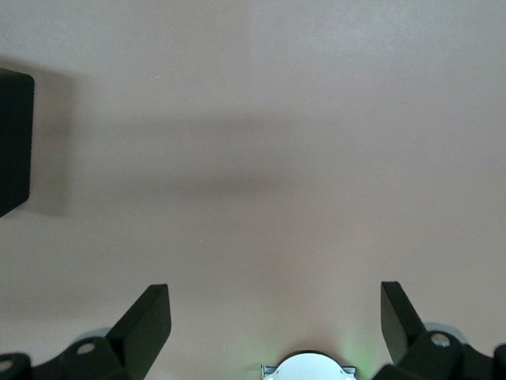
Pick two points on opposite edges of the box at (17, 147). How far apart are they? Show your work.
Real size ≈ 21.8 cm
Edge pixels: (17, 72), (17, 206)
Size in the image = 206 − 72 = 134 px
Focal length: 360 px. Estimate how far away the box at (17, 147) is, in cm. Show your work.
Distance = focal length × real size / size in the image = 360 × 21.8 / 134 = 58.6 cm
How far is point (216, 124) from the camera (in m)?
0.587
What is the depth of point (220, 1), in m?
0.541
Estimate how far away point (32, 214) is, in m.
0.628
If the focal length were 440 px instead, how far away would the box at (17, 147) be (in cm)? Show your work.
Distance = focal length × real size / size in the image = 440 × 21.8 / 134 = 71.6 cm
